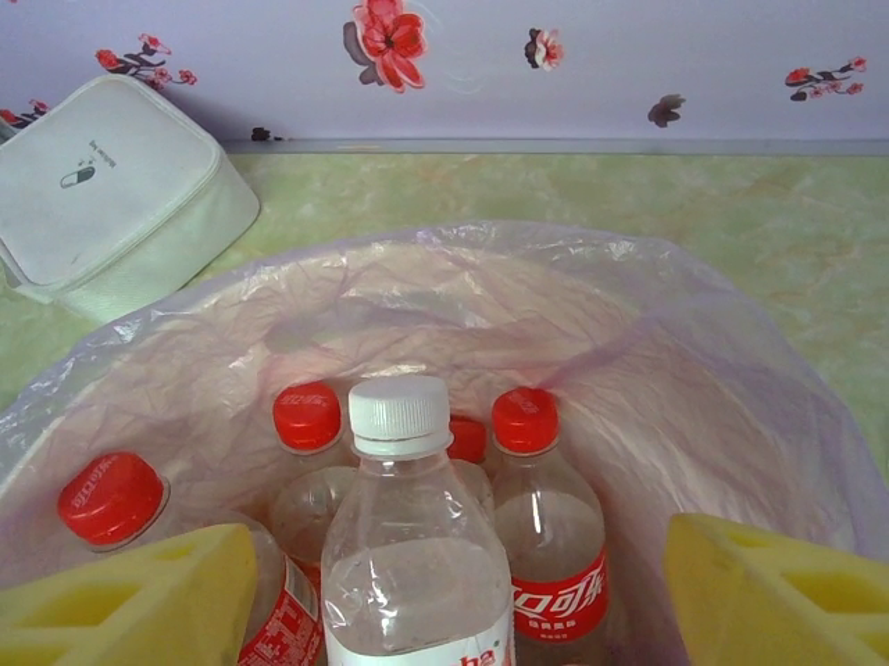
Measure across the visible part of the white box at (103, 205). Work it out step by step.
Real size ≈ 23.9 cm
Opposite edges: (7, 276), (206, 132)
Size in pixels = √((206 − 7)² + (276 − 132)²) = 246 px
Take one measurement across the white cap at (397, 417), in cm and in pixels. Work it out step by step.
Real size ≈ 3.2 cm
Opposite edges: (350, 421), (450, 413)
Size in pixels = √((450 − 350)² + (421 − 413)²) = 100 px
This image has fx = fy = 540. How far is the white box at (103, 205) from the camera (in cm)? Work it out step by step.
Depth = focal length × real size / size in pixels = 540 × 23.9 / 246 = 52.5 cm
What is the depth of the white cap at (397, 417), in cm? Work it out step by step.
Depth = focal length × real size / size in pixels = 540 × 3.2 / 100 = 17.3 cm
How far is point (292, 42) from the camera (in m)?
0.562
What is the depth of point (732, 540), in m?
0.076
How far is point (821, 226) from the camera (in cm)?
49.8
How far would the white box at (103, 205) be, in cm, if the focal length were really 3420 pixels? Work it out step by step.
Depth = focal length × real size / size in pixels = 3420 × 23.9 / 246 = 332.3 cm
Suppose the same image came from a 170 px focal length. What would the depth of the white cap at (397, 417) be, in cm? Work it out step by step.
Depth = focal length × real size / size in pixels = 170 × 3.2 / 100 = 5.4 cm
